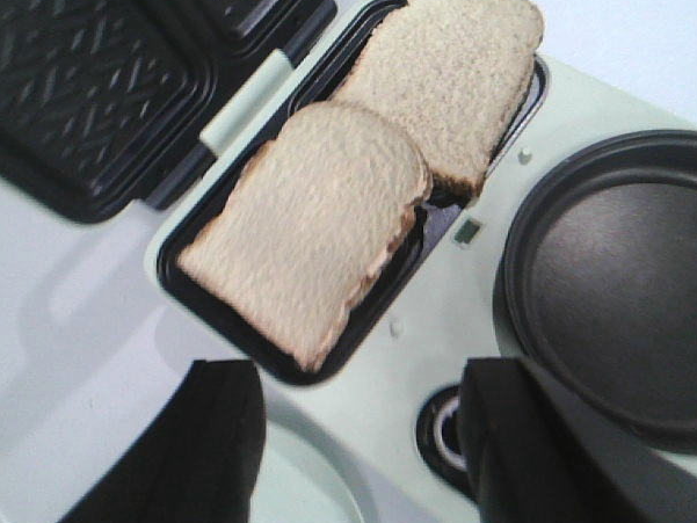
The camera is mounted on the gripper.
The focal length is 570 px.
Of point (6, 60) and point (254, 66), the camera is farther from point (254, 66).
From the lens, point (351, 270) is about 0.301 meters away.
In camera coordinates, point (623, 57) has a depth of 0.397 meters.
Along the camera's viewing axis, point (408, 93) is 0.328 meters out.
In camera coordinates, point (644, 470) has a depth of 0.077 meters.
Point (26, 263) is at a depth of 0.431 meters.
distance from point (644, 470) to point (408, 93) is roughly 0.280 meters
